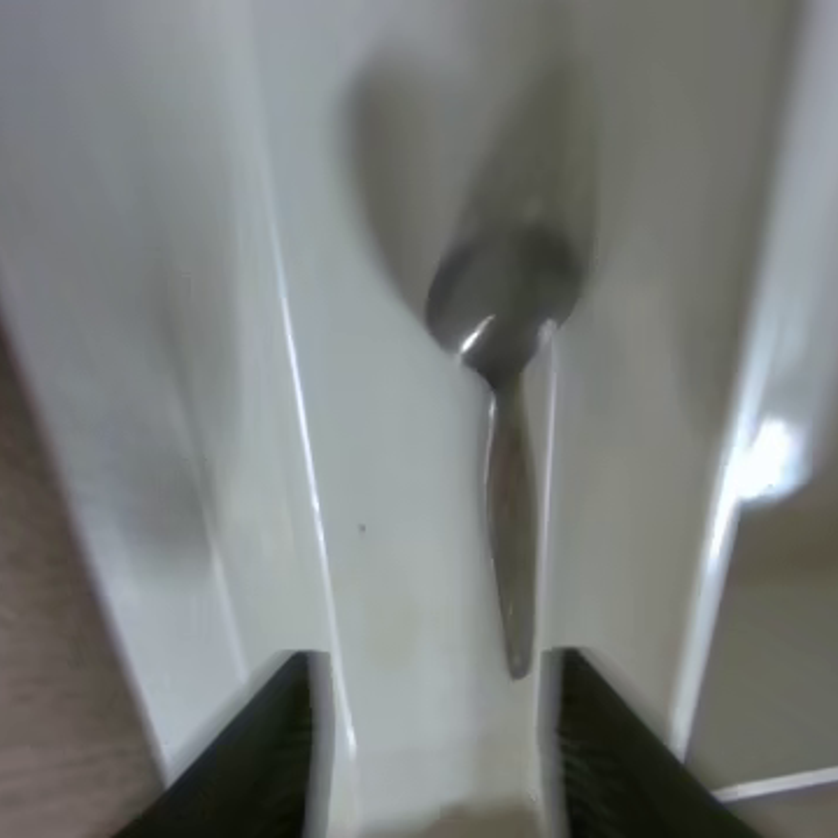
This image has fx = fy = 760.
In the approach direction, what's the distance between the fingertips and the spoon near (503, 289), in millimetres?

Around 71 mm to go.

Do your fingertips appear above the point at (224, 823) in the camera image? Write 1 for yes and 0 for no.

1.

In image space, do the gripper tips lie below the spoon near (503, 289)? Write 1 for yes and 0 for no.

1.

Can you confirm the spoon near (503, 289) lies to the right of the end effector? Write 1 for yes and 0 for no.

1

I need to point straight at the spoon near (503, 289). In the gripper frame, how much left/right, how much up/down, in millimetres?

It's 12 mm right and 31 mm up in the gripper's frame.

